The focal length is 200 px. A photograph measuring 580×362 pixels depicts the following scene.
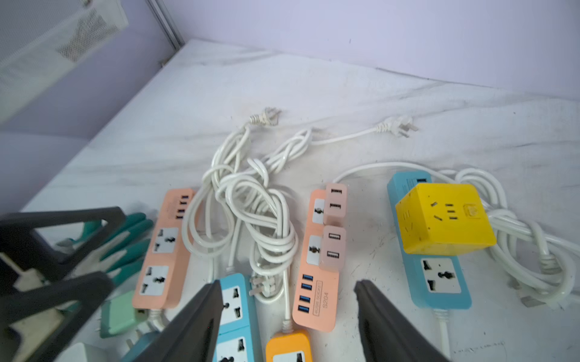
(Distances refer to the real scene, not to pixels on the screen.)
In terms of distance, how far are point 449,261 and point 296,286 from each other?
18.0 cm

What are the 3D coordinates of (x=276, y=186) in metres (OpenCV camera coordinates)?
(-0.017, 0.014, 0.349)

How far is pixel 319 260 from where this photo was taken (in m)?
0.228

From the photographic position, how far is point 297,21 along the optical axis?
444 millimetres

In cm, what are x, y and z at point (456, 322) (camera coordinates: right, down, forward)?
(19.6, 15.6, 23.3)

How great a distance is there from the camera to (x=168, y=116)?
476 mm

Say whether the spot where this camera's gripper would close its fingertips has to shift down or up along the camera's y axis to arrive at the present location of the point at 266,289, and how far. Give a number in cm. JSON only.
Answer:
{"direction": "down", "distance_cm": 8.5}

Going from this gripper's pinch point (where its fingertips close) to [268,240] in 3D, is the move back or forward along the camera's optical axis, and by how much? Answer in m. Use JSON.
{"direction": "forward", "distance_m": 0.176}

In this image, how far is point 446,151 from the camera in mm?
332

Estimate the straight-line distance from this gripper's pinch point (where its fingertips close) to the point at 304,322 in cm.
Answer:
17.1

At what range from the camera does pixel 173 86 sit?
0.527 meters

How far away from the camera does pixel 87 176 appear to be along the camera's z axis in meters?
0.427

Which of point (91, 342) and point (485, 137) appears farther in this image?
point (485, 137)

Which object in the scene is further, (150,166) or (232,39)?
(232,39)

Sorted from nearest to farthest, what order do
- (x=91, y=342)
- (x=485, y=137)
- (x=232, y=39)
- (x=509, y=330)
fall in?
(x=509, y=330), (x=91, y=342), (x=485, y=137), (x=232, y=39)

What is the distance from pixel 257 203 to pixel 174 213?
133mm

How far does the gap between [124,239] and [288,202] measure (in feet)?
0.843

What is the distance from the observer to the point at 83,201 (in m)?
0.396

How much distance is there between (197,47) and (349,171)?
1.854 feet

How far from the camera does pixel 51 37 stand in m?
0.330

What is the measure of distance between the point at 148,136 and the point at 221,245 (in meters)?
0.323

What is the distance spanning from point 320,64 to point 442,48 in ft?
0.769

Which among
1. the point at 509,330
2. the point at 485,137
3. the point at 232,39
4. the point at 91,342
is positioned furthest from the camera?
the point at 232,39

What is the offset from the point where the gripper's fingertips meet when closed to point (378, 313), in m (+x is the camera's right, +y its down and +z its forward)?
(0.032, -0.005, -0.022)

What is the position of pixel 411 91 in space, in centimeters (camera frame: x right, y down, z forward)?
(24.9, -15.8, 40.3)

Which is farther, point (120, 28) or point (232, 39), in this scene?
point (232, 39)

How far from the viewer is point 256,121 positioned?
40.2 cm
